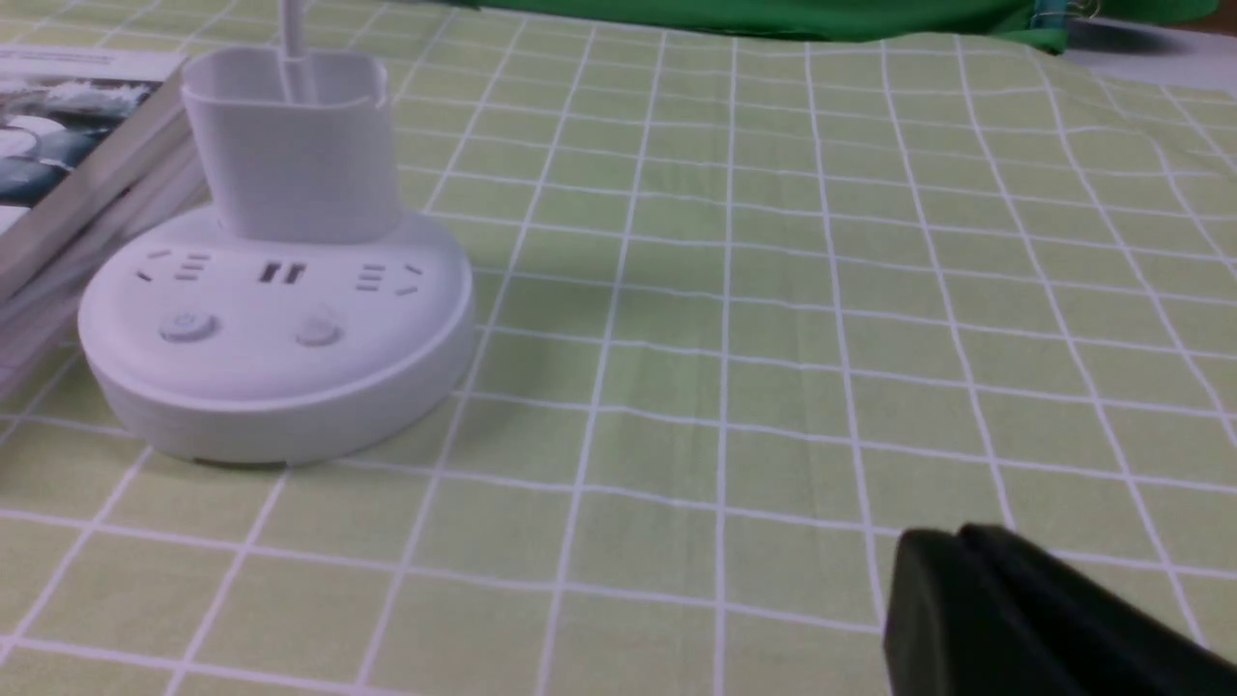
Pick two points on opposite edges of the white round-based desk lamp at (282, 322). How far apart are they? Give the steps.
Real size ≈ 13.6 cm
Edge pixels: (182, 93), (341, 455)
Size in pixels = √((341 - 182)² + (455 - 93)²) = 395 px
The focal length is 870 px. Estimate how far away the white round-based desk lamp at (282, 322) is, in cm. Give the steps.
Depth = focal length · real size / size in pixels = 870 · 13.6 / 395 = 30.0 cm
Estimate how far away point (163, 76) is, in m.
0.41
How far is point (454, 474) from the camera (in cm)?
29.4
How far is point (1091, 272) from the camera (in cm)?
41.0
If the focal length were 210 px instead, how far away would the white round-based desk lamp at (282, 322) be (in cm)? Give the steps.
Depth = focal length · real size / size in pixels = 210 · 13.6 / 395 = 7.2 cm
